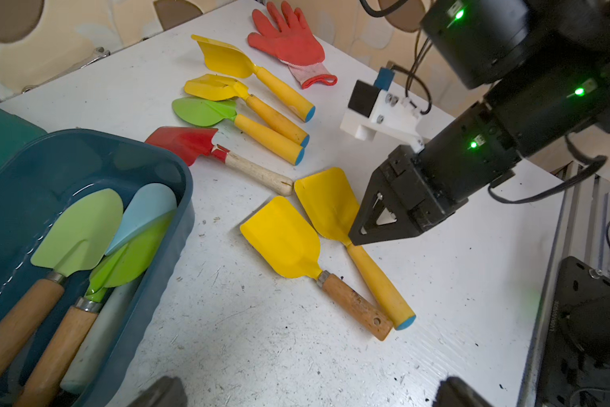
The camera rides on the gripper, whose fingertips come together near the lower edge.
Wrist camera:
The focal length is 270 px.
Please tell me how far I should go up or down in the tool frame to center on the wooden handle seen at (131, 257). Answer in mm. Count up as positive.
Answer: -36
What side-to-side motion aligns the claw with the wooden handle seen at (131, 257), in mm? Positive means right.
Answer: -165
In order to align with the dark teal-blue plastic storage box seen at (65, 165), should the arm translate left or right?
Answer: left
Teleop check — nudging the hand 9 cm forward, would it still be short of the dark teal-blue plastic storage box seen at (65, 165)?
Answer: Yes.
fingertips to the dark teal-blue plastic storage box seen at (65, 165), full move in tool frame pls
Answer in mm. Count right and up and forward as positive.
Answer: (-254, 26, 216)
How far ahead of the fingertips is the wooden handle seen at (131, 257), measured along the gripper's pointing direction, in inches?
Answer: 5.9
